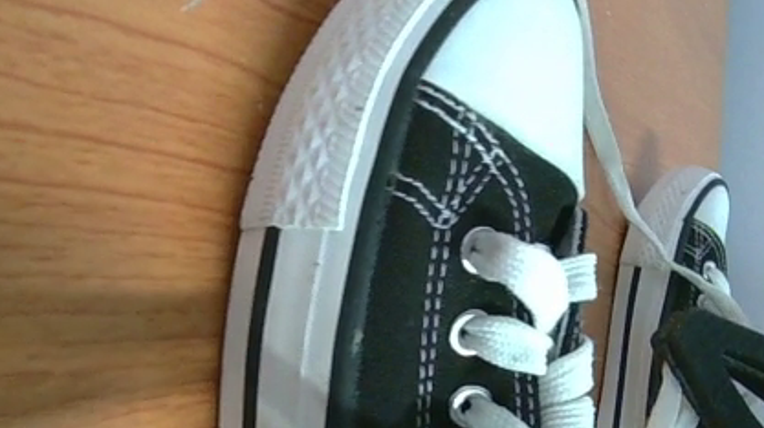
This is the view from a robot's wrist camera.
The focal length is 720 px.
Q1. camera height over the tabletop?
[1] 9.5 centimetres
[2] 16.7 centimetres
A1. 1

